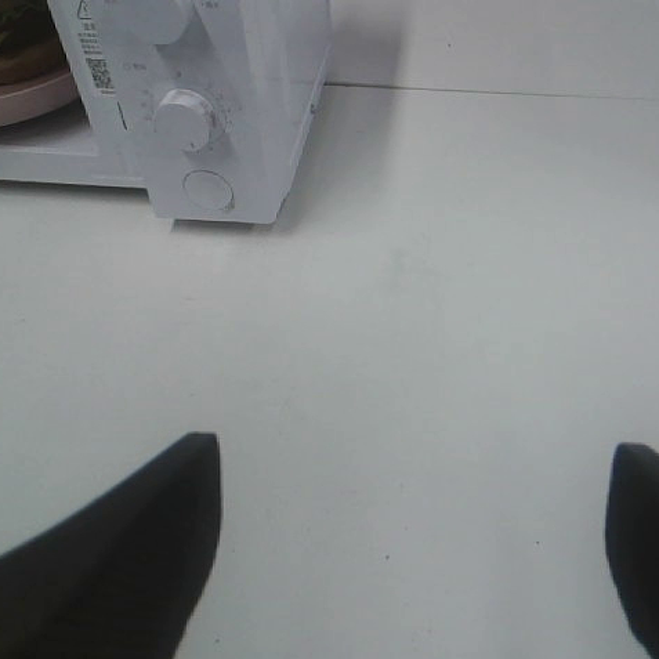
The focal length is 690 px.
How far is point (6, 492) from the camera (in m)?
0.39
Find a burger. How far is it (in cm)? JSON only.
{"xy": [22, 49], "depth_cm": 56.6}
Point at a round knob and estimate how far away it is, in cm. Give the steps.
Pixel: (184, 118)
Endpoints: (173, 147), (202, 97)
Size in pixels = sqrt((202 - 173)^2 + (147 - 97)^2) = 58 px
Actual size: about 3.9 cm
Depth = focal length * actual size / size in pixels = 690 * 3.9 / 58 = 46.4 cm
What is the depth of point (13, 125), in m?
0.55
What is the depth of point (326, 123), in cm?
65.0
